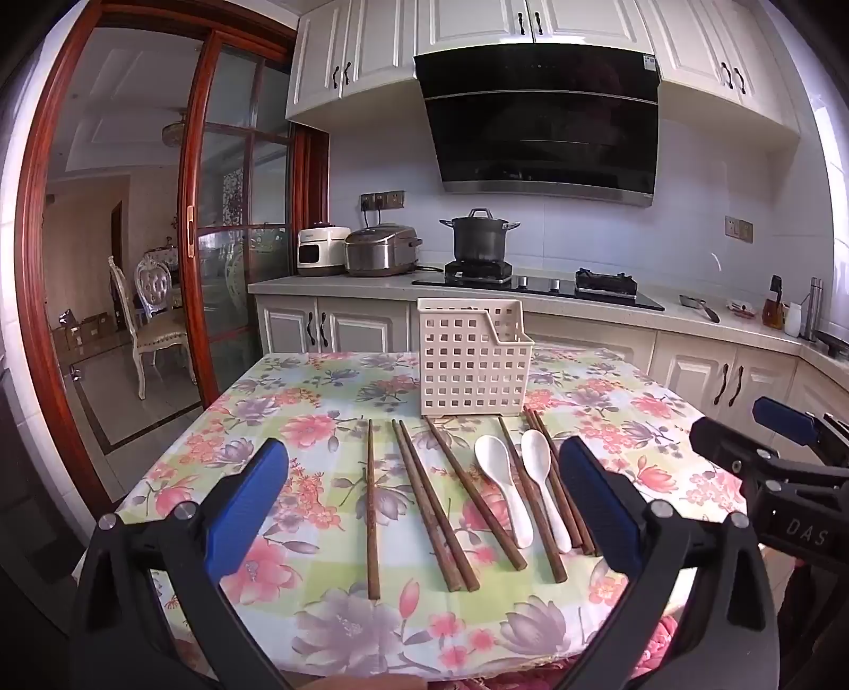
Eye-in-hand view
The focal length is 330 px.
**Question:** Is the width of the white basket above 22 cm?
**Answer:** no

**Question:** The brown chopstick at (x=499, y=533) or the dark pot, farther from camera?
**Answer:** the dark pot

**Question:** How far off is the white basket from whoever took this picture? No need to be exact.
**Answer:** approximately 40 cm

